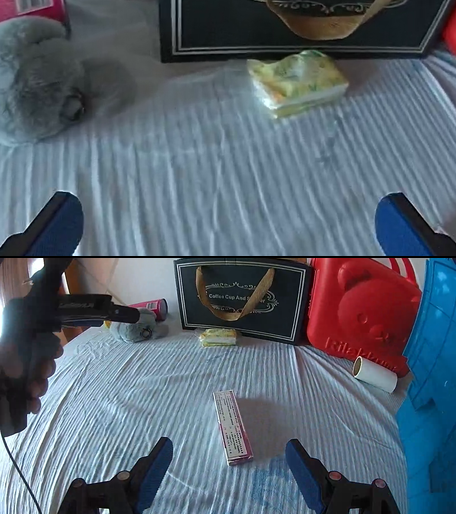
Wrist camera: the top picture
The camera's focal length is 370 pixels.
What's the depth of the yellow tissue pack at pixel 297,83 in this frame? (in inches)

About 11.5 in

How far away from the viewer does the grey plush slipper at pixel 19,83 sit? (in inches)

About 8.7 in

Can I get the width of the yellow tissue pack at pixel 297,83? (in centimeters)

About 4.9 cm

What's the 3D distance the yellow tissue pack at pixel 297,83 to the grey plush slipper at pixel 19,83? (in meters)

About 0.211 m

